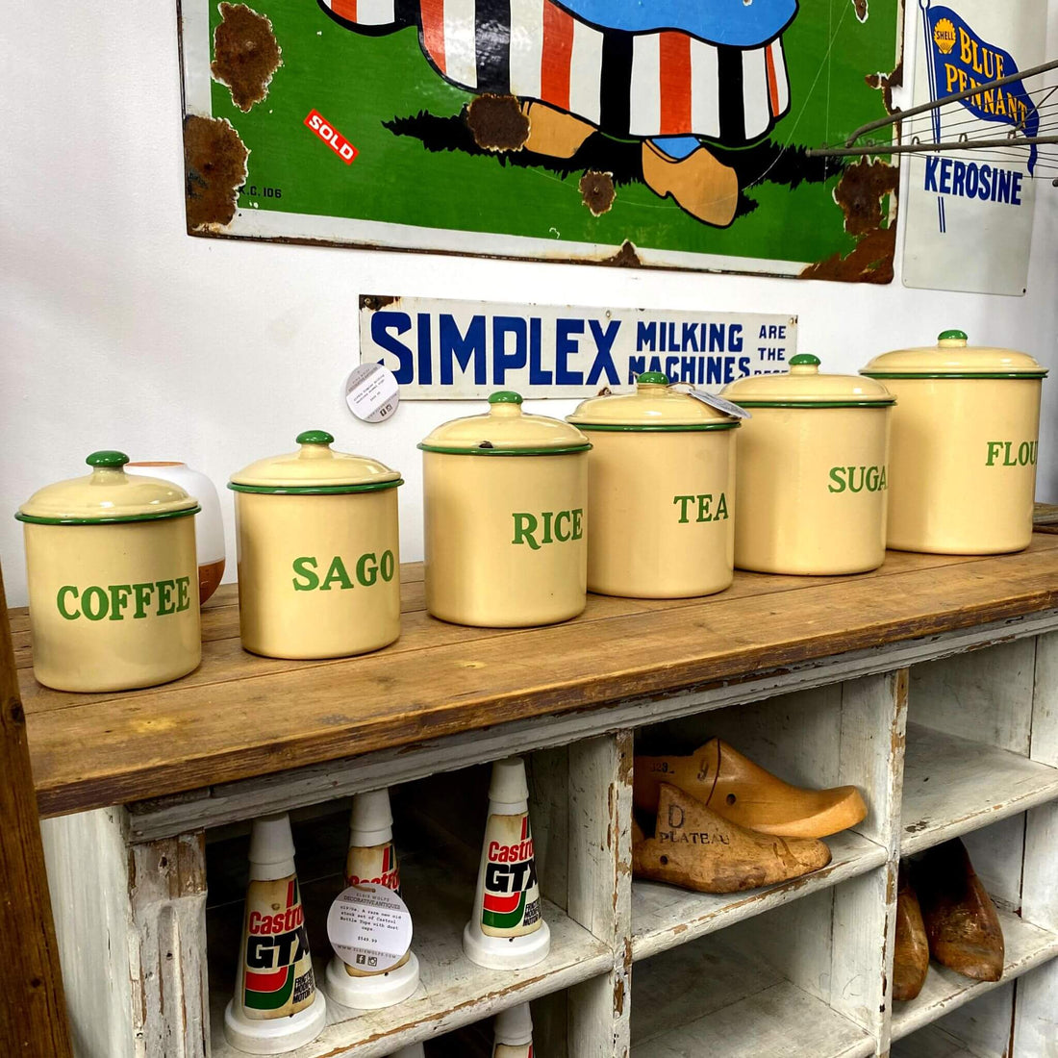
> distance from camera to the sago canister at column 317, row 552 (cm)? Format: JSON
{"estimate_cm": 117.1}
> Can you measure the paper price tag at column 369, row 928 to the green enamel lid at column 106, row 497 (cm)? Format: JSON
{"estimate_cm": 38.7}
> How broad is the paper price tag at column 369, row 928 (cm)? Format: JSON
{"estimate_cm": 6.5}
> how wide is the cream enamel canister at column 113, row 579, more than 6.8 centimetres? Format: JSON
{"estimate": true}
